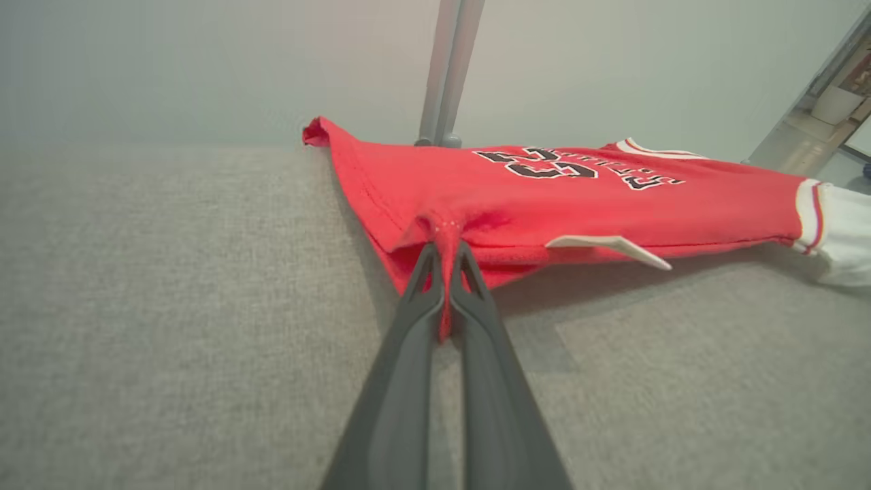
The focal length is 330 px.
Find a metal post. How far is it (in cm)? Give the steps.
Location: (449, 69)
Opposite edges: (429, 69), (466, 75)
Size in the image = √((466 − 429)² + (75 − 69)²) = 37 px
Actual size ≈ 6.5 cm
Depth = focal length × actual size / size in the image = 330 × 6.5 / 37 = 58.0 cm
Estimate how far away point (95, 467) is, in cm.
8.6
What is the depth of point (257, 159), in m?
0.228
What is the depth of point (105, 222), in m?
0.154
